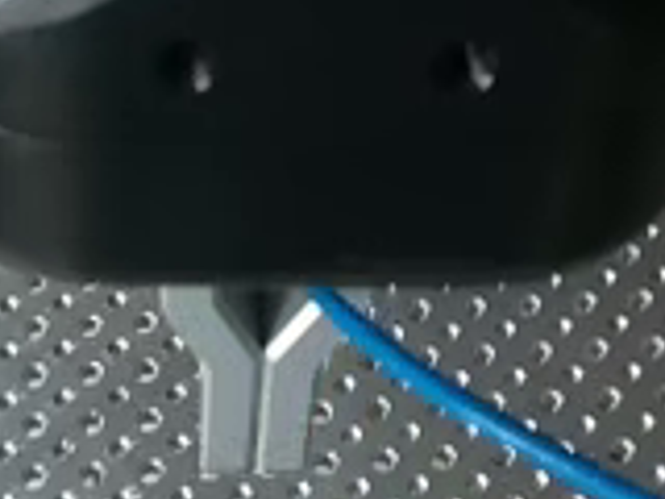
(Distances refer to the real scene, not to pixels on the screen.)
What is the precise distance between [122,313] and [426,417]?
0.377 ft

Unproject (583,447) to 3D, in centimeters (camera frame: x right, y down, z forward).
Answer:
(8.5, 6.8, 44.2)

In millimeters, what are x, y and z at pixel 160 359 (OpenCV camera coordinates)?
(-61, 39, 446)

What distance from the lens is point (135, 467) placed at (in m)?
0.42

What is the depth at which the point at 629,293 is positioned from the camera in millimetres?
481

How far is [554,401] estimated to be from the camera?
454mm

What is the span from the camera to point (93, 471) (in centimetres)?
42.1

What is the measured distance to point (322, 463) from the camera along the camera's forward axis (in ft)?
1.42

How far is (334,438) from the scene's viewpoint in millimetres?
435

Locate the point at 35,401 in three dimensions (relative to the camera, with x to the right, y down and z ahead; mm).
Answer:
(-104, 53, 431)

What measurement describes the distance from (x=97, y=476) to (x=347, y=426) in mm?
88

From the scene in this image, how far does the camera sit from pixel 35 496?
1.346 feet

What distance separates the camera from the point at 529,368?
1.503 ft

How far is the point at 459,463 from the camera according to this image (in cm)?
43.2
